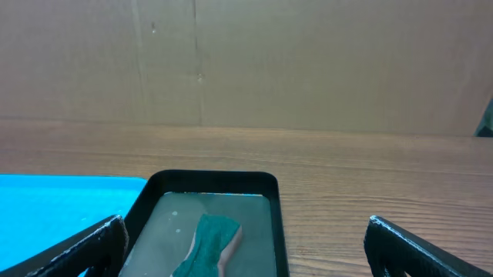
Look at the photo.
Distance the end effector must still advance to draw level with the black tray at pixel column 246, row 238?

Looks like 16.1 centimeters.

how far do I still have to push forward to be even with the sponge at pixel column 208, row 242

Still 12.9 centimeters.

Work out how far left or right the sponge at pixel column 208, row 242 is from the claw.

Approximately 4.0 centimeters left.

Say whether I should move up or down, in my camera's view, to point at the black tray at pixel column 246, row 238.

Camera frame says down.

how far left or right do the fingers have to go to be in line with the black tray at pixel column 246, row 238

From here, 0.2 centimeters right.

